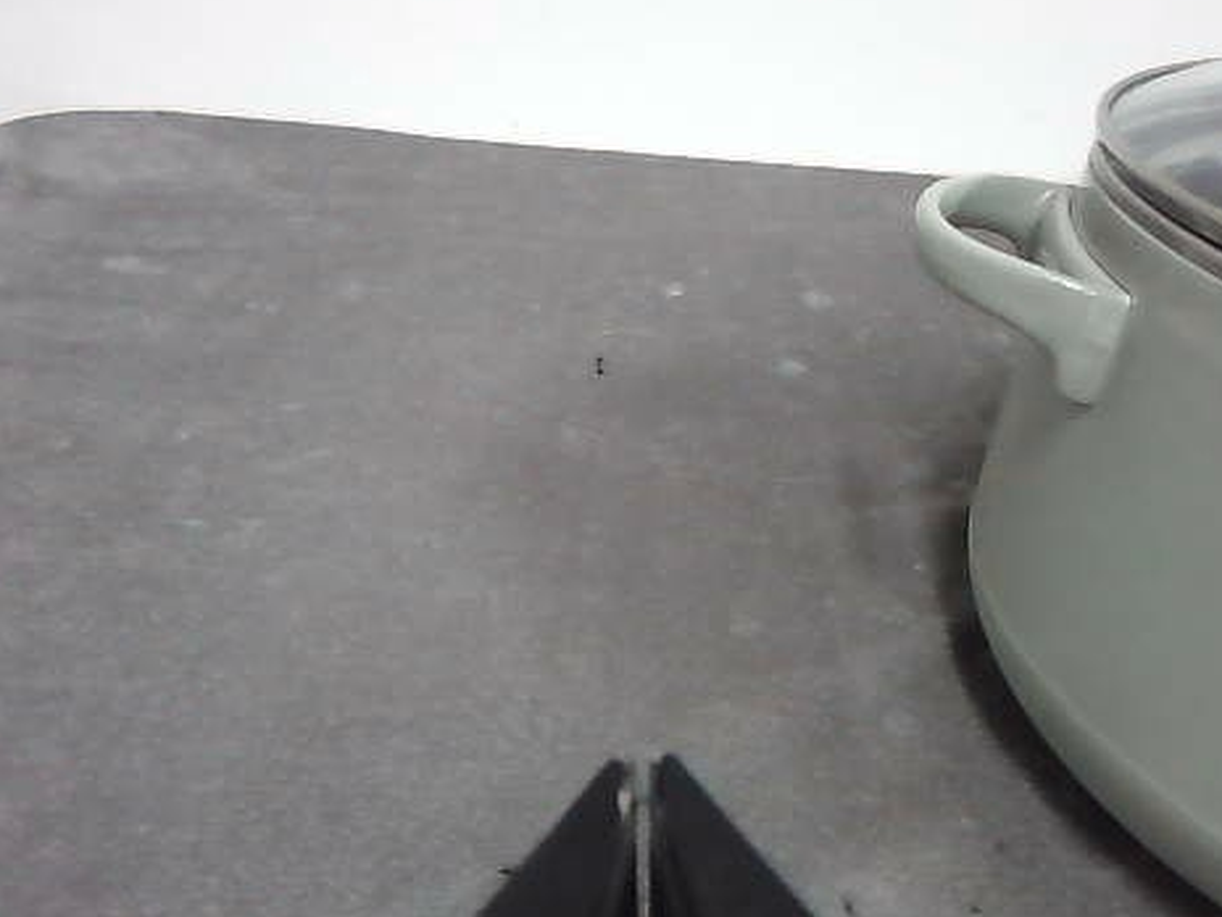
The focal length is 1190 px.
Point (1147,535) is 3.3 inches above the table.
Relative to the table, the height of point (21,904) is 0.0 inches.
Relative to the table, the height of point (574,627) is 0.0 inches.
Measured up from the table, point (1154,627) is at 2.7 inches.
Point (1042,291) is 4.8 inches above the table.
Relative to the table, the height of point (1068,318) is 4.6 inches.
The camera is 8.3 inches above the table.
